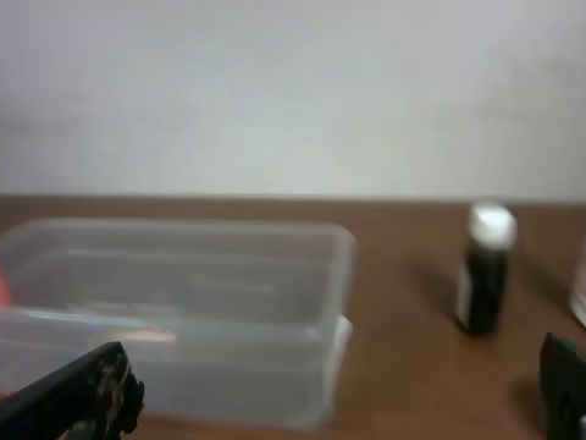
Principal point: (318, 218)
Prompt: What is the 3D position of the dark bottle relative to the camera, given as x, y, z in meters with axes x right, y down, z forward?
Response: (0.134, 0.002, 0.307)

